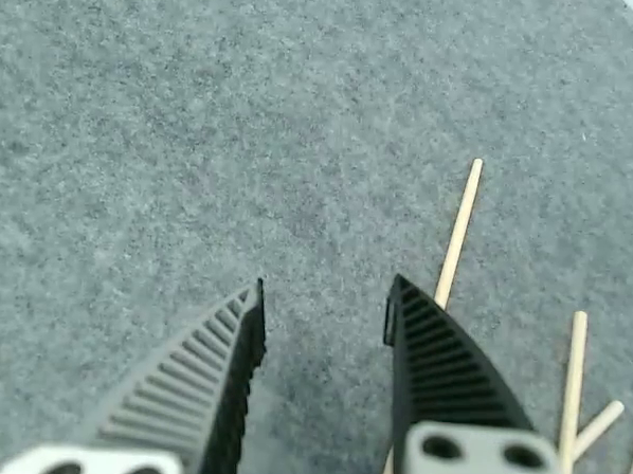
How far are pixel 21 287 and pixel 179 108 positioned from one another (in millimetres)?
99

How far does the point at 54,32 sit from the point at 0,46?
2.3 cm

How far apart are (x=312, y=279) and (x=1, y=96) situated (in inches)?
5.81

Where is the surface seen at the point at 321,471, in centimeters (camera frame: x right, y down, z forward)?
(0.2, 8.6, 17.6)

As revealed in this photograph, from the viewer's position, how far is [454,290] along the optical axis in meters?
0.222

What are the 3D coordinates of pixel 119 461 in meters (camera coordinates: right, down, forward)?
(-0.029, 0.033, 0.070)

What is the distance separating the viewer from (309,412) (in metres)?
0.182

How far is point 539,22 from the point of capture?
32.4 centimetres

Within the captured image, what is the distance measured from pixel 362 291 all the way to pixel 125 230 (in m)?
0.101

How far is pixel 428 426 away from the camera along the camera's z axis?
0.251 feet

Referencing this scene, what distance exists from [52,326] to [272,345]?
0.078 m

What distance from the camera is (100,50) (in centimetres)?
21.6

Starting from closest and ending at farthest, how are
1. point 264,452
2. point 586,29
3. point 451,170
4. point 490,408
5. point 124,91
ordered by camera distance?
point 490,408 → point 264,452 → point 124,91 → point 451,170 → point 586,29

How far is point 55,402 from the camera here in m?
0.160

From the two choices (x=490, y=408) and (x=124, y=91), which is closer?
(x=490, y=408)

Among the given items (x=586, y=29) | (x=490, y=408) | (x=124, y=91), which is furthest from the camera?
(x=586, y=29)

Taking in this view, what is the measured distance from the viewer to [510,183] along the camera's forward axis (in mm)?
258

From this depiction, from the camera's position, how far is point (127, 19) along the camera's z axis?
8.94 inches

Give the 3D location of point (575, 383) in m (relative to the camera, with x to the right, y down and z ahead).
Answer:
(0.118, 0.067, 0.220)

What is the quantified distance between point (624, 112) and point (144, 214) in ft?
0.993

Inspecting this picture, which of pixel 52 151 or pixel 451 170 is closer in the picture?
pixel 52 151

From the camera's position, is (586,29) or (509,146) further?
(586,29)

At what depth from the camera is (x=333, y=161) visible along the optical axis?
0.230 metres
